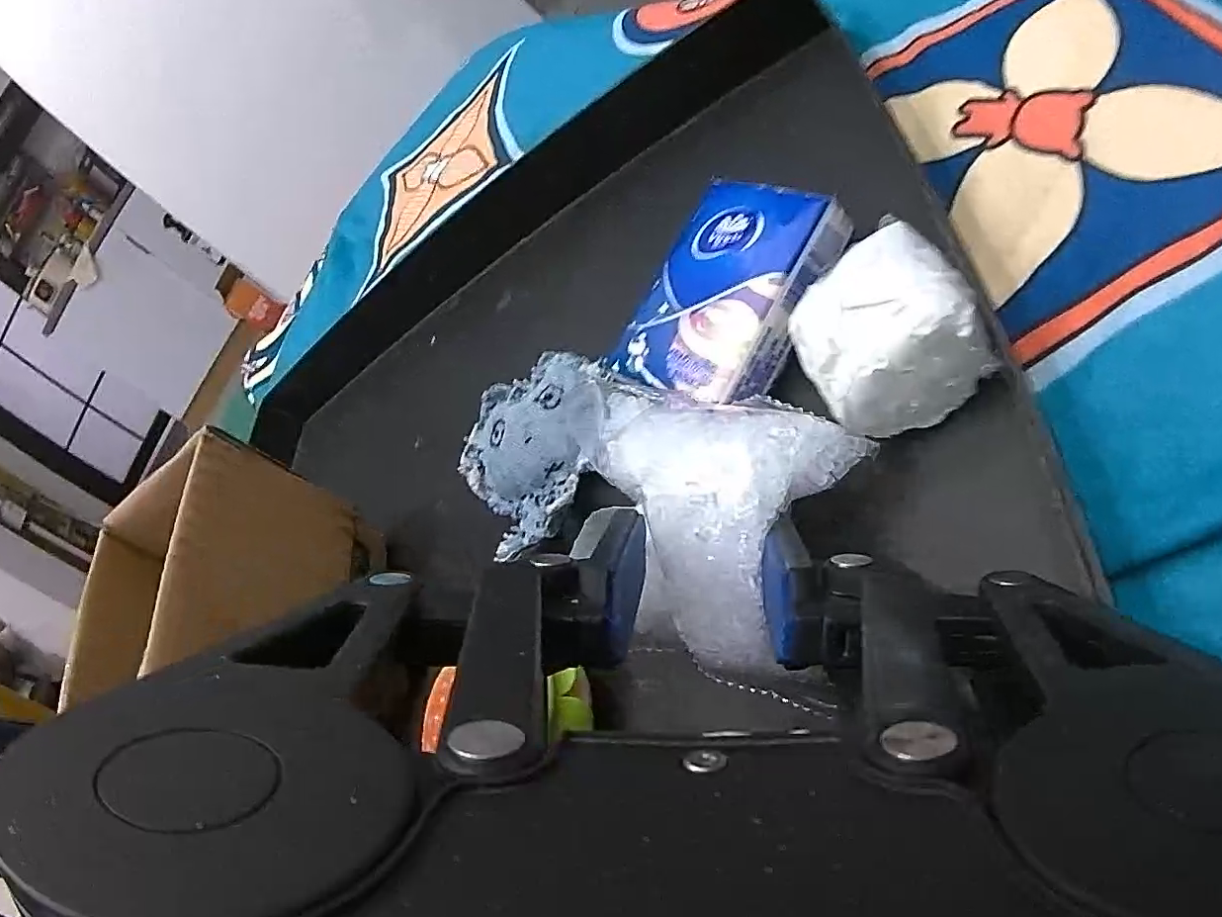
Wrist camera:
Q1. Looking from the camera, where would a wedge on the white roll at pixel (892, 341) stop it from drifting sideways into the grey felt animal at pixel (531, 450), left or right?
A1. Left

Q2. From the camera's spot, on which side of the white roll at pixel (892, 341) should I tell someone to look for the grey felt animal at pixel (531, 450), left or right?
A2. Left

Q3. If a sonar at the camera pinged, whose echo would come back last, the white roll at pixel (892, 341) or the grey felt animal at pixel (531, 450)?
A3. The grey felt animal

Q4. Were the two exactly the same model, which would appear tinier in this gripper's view, the white roll at pixel (892, 341) or the grey felt animal at pixel (531, 450)?
A4. The grey felt animal

